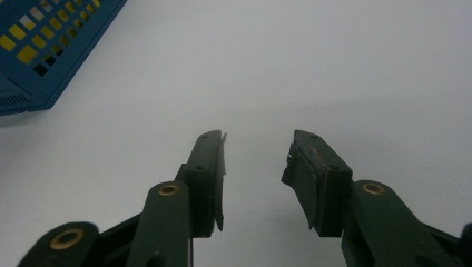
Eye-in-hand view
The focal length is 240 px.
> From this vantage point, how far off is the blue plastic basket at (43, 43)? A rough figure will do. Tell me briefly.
Around 27 cm.
